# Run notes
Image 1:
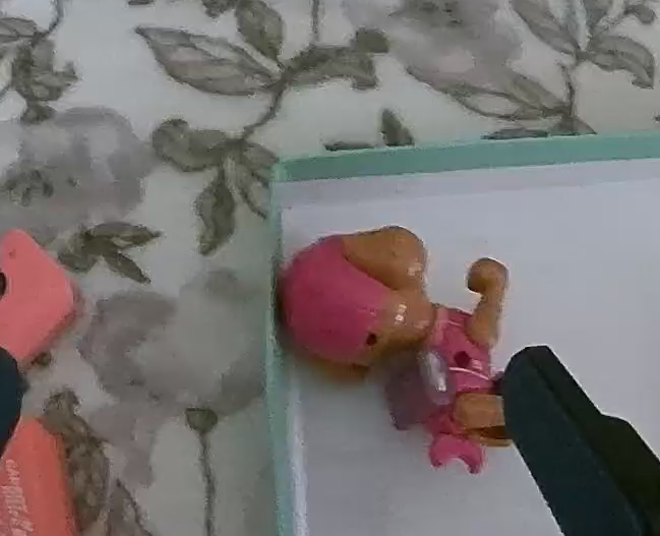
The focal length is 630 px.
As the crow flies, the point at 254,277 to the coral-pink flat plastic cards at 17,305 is 7.6 cm.
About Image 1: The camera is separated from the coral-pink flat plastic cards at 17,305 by 17.3 cm.
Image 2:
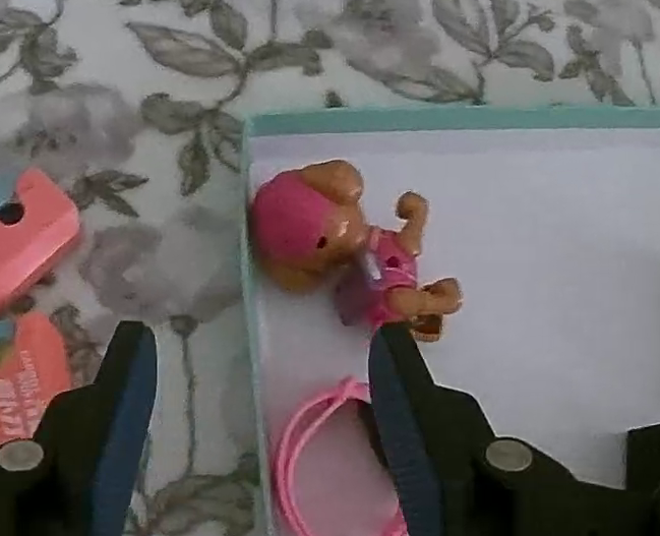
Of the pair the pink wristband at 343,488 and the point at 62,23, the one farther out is the point at 62,23.
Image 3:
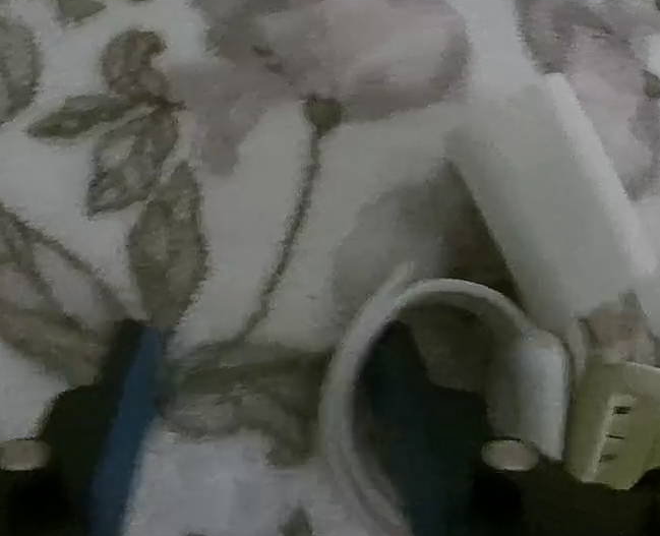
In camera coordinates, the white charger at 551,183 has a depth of 10.7 cm.
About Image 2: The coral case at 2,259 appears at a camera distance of 20.1 cm.
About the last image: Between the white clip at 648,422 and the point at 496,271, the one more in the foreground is the white clip at 648,422.
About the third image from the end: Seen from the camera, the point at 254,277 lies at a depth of 20.1 cm.
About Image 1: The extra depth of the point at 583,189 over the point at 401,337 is 4.8 cm.
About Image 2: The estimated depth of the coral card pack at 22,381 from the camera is 18.9 cm.
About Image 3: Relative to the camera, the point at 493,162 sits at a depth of 10.8 cm.
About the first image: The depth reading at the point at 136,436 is 18.3 cm.
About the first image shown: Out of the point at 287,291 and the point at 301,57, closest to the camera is the point at 287,291.
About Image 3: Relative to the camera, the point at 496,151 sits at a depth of 10.8 cm.
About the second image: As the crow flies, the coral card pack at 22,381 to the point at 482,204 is 19.4 cm.
